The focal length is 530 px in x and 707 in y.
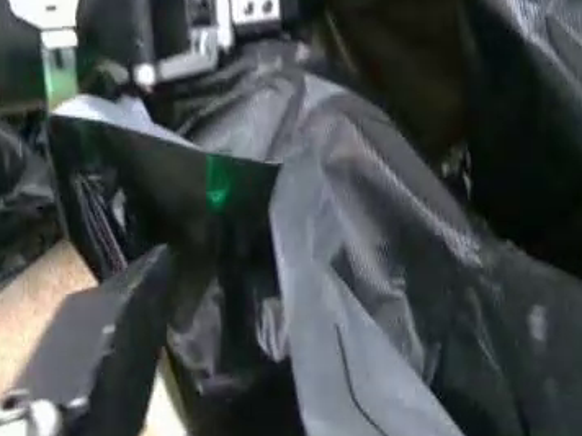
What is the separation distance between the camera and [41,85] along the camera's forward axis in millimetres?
226

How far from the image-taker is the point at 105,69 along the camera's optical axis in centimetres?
22.7

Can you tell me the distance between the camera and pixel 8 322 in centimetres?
75.6

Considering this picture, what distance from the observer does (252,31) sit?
0.826ft

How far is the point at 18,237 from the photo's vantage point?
814 mm

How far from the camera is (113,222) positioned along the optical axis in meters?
0.168

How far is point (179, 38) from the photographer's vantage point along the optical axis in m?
0.235

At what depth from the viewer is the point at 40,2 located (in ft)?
0.711

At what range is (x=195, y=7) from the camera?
0.784 ft

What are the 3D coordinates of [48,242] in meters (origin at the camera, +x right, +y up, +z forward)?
(-0.386, -0.029, 0.833)
